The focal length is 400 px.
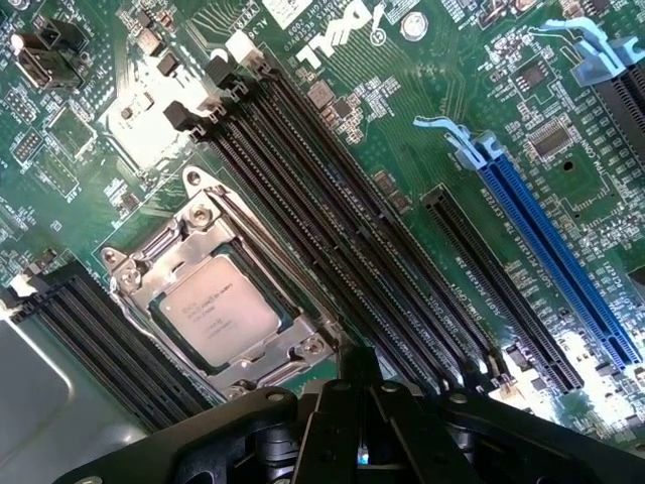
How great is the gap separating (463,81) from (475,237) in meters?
0.051

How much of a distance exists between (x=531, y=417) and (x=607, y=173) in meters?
0.084

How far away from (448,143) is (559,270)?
0.180 ft

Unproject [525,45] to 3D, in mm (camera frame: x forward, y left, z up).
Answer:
(119, -62, 61)

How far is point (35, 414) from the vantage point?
0.570ft

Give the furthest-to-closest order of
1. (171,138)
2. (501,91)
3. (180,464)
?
(171,138) > (501,91) > (180,464)

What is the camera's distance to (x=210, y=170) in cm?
15.0

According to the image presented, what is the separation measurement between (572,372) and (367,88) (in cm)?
12.3

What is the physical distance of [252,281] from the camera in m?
0.155

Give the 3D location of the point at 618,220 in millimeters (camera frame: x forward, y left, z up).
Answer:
(130, -98, 9)

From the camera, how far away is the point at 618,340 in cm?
13.3

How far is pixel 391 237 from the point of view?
0.141m

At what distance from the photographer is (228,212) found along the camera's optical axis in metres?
0.150

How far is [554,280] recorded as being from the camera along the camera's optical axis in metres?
0.135

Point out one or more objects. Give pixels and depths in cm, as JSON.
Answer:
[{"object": "green motherboard", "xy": [403, 152], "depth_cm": 13.6}, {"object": "cpu cover", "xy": [202, 237], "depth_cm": 15.2}]

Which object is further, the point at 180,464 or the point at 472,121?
the point at 472,121

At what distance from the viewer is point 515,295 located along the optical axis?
0.134 metres

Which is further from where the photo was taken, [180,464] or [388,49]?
[388,49]
